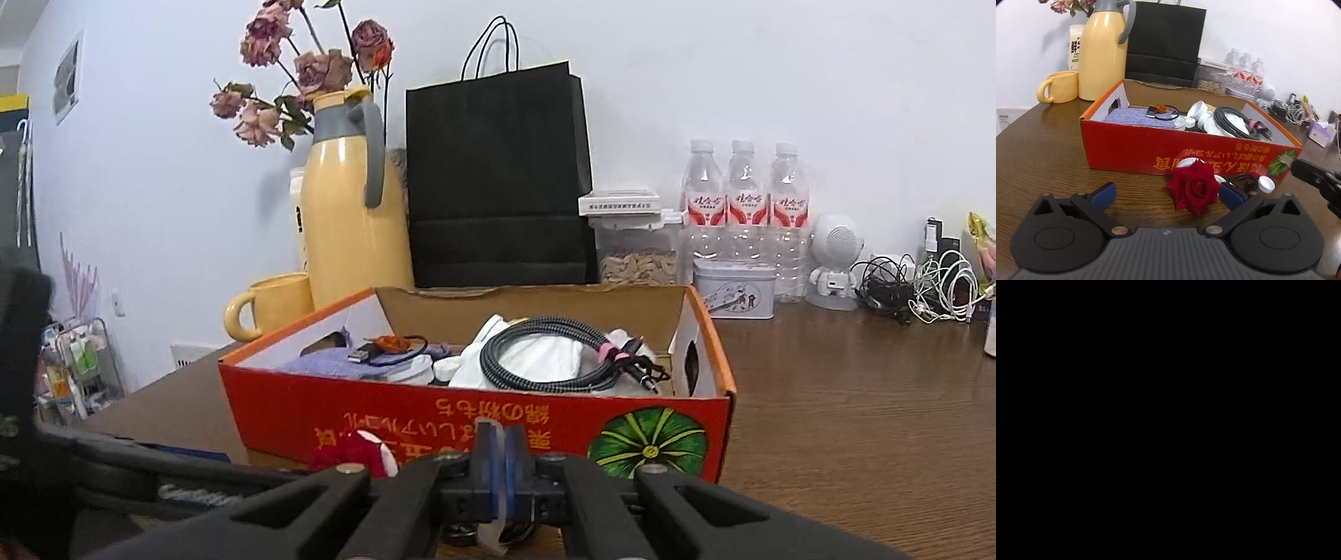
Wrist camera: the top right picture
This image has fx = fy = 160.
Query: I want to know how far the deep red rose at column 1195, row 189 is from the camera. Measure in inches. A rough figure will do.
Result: 6in
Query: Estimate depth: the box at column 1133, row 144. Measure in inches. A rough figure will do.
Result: 7in
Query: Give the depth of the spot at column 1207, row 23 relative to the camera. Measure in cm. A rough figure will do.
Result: 50cm
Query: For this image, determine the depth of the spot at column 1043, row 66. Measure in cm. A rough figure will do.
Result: 54cm
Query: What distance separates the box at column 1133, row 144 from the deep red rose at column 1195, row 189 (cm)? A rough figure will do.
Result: 8cm
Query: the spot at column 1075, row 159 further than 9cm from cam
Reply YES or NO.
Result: YES
